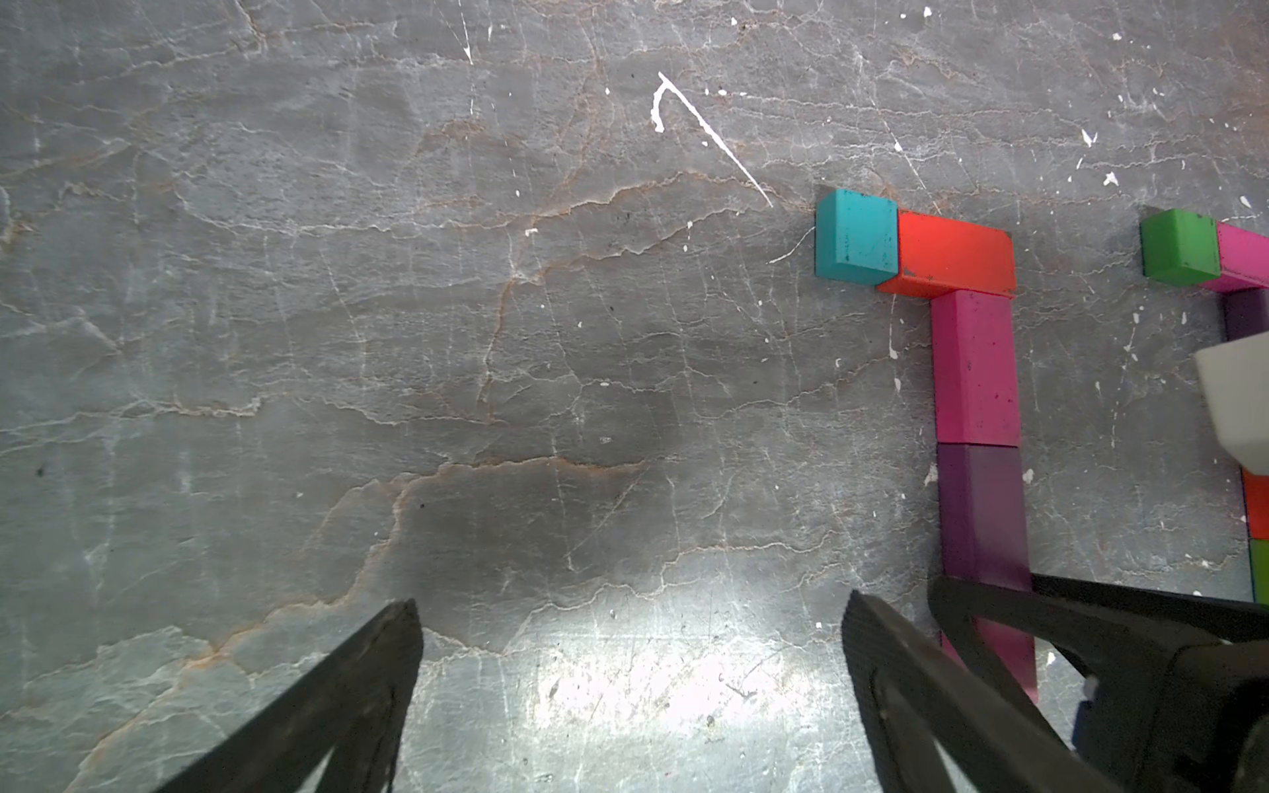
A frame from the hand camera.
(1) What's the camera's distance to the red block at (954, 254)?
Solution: It's about 189 millimeters away.
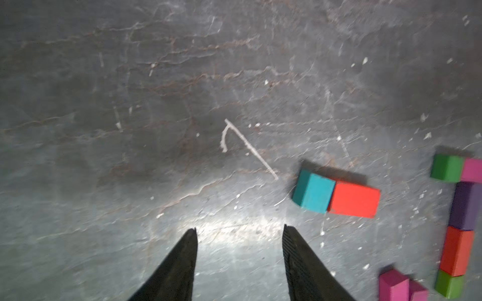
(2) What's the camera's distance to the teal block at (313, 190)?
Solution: It's about 150 millimeters away.
